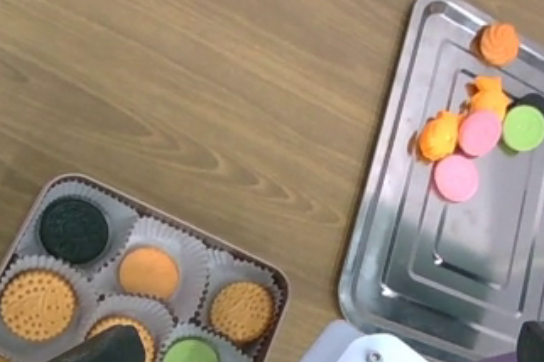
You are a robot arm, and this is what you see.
Q: how far in front of the tool tip is the paper cup at pixel (184, 247), along the approach
Answer in cm. Just the number.
A: 24.0
Q: how far is the paper cup at pixel (184, 247) off the gripper centerline, left or right, in cm? Just the number. Positive means right.
A: -10.9
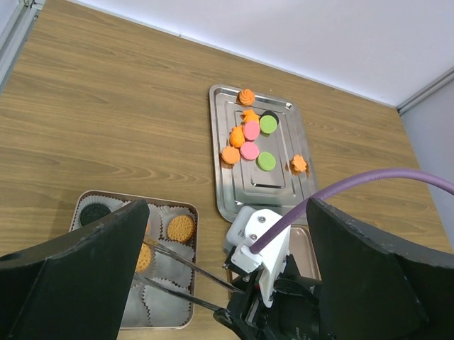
Q: how far in front of the tool tip is the black cookie at pixel (93, 212), along the approach
Answer in cm. Just the number.
A: 13.9
Q: how far is the black cookie at pixel (93, 212) off the gripper centerline, left or right, in cm? Just the number. Use signs: + is right.
A: -20.4
